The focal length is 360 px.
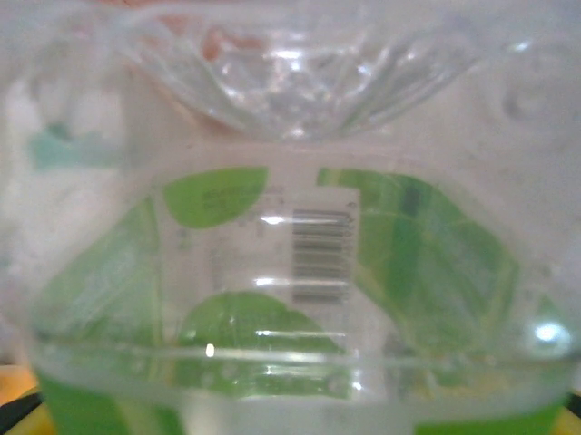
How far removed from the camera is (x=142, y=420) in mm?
59

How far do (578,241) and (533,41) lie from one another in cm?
9.4

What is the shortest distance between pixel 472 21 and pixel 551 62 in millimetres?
40

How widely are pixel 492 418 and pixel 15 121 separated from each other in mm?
307

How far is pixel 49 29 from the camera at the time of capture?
23.1cm

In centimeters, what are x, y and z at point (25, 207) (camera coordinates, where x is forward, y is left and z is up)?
(25.7, 19.0, 0.8)

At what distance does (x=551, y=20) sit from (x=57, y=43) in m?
0.278

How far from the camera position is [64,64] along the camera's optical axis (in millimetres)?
231

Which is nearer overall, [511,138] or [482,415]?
[482,415]

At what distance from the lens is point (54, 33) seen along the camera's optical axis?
23.0cm

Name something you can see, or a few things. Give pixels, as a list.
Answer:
- clear green-labelled bottle (300, 272)

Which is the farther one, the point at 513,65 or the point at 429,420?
the point at 513,65

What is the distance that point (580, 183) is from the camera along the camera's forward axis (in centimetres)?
16.1

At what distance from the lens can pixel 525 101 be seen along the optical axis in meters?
0.163

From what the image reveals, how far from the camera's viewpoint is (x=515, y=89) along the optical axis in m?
0.164

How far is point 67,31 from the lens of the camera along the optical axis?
227 millimetres

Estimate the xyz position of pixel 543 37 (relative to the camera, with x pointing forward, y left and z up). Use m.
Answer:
(0.158, -0.115, 0.081)
